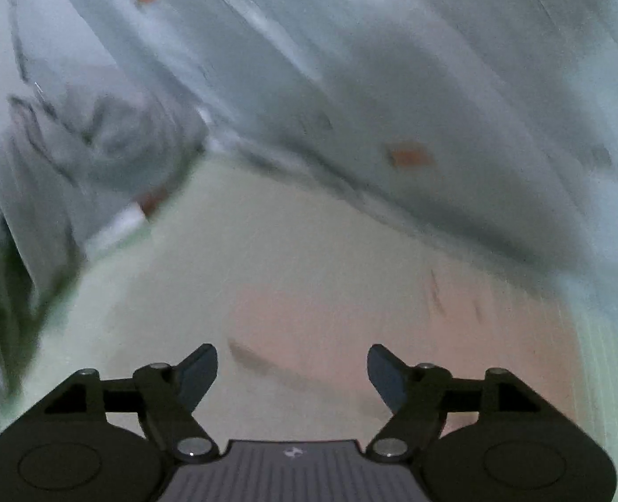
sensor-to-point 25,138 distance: 22.4 cm
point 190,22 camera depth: 37.8 cm
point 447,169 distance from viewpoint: 38.6 cm
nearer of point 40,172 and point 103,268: point 40,172
